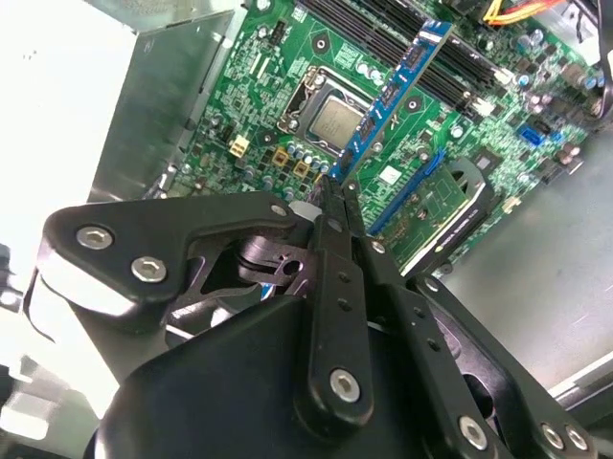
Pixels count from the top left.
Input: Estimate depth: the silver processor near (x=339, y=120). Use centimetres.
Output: 26.7 cm
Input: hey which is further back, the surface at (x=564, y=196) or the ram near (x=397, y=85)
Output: The surface at (x=564, y=196)
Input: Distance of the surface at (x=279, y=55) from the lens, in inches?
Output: 9.9 in
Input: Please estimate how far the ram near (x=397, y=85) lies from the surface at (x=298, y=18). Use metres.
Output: 0.100 m
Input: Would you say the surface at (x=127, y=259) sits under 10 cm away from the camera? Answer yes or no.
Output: Yes
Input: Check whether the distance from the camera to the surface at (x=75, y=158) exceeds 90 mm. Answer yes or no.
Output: Yes
